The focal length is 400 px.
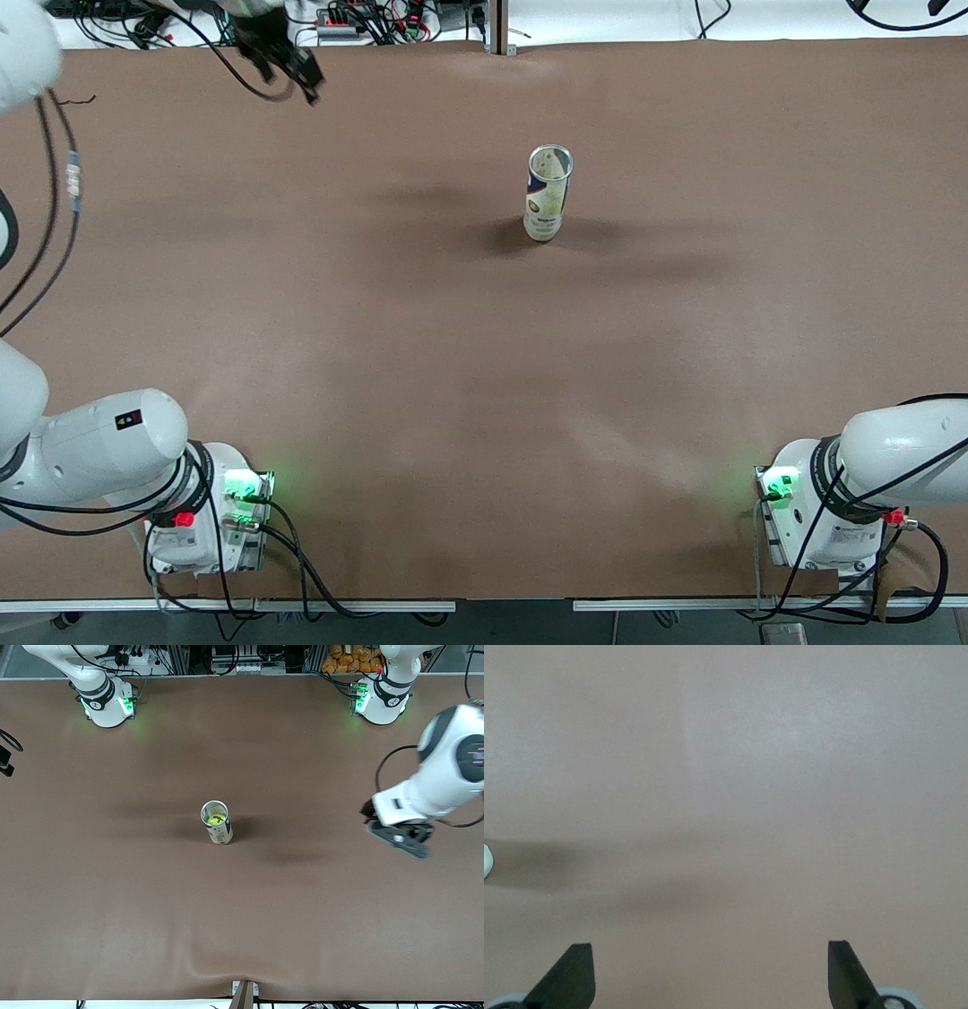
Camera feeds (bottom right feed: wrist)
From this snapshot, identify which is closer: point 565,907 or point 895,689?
point 895,689

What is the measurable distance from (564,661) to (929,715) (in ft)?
1.87

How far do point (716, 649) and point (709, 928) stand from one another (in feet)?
1.44

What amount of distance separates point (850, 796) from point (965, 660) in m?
0.28

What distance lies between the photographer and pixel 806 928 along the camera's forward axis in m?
0.66

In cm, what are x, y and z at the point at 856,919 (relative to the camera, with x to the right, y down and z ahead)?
(21.4, 15.1, 65.1)

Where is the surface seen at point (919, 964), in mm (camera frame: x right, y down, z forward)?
(320, 227, 661)

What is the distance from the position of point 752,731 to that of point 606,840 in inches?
11.29

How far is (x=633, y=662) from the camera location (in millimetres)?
598

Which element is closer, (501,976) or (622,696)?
(622,696)

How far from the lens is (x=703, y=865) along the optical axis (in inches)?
25.30

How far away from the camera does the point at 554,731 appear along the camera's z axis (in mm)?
616

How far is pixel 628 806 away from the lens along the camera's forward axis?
63.1 cm

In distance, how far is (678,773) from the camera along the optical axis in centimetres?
62.2

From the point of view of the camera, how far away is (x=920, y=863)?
635mm

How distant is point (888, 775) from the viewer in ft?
2.02

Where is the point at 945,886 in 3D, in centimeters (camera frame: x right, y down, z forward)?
(35.8, 9.7, 64.0)

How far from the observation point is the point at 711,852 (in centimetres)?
63.9

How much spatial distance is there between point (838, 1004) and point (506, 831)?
638 mm

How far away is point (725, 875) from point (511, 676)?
45.3 cm
